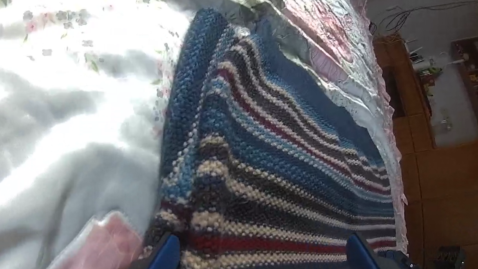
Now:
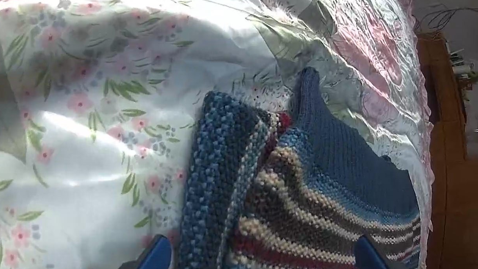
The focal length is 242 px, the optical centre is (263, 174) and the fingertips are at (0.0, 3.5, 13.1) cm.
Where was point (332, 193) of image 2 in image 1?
[287, 90]
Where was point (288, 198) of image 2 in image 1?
[251, 68]
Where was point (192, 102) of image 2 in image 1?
[189, 15]
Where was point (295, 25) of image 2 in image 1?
out of view
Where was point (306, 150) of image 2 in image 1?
[262, 49]
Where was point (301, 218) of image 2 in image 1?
[262, 94]
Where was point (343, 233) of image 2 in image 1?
[302, 126]
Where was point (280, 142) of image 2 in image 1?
[243, 38]
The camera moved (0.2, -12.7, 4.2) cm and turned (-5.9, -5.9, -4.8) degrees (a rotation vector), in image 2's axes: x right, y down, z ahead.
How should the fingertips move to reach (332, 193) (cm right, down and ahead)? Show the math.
Same point in image 1: (287, 90)
Lens distortion: small
Corrected for the turn = (287, 90) rotated by (5.9, 5.9, 4.8) degrees = (323, 63)
Parallax in y = 63 - 193 = -130 px
Pixels from centre = 63 - 174 = -111 px
Depth = (focal length × move down - pixels from centre × move ahead) / parallax = (242 × (-12.7) - (-111) × 4.2) / (-130) = (-3073.4 - (-466.2)) / (-130) = -2607.2 / (-130) = 20.1 cm
Right of the camera ≈ 5.9 cm
Down from the camera ≈ 1.6 cm
From the fingertips = (right, down, depth) - fingertips = (5.9, 1.6, 20.1) - (0.0, 3.5, 13.1) = (5.9, -1.9, 7.0) cm
Would the fingertips close on that exact spot? no
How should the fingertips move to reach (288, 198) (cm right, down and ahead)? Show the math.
Same point in image 1: (251, 68)
Lens distortion: small
Corrected for the turn = (251, 68) rotated by (5.9, 5.9, 4.8) degrees = (286, 37)
Parallax in y = 37 - 198 = -161 px
Pixels from centre = 37 - 174 = -137 px
Depth = (focal length × move down - pixels from centre × move ahead) / parallax = (242 × (-12.7) - (-137) × 4.2) / (-161) = (-3073.4 - (-575.4)) / (-161) = -2498 / (-161) = 15.5 cm
Right of the camera = (x - centre x) × depth / focal length = (288 - 263) × 15.5 / 242 = 1.6 cm
Down from the camera = (y - centre y) × depth / focal length = (198 - 174) × 15.5 / 242 = 1.5 cm
From the fingertips = (right, down, depth) - fingertips = (1.6, 1.5, 15.5) - (0.0, 3.5, 13.1) = (1.6, -2.0, 2.4) cm
Would the fingertips close on that exact spot? no
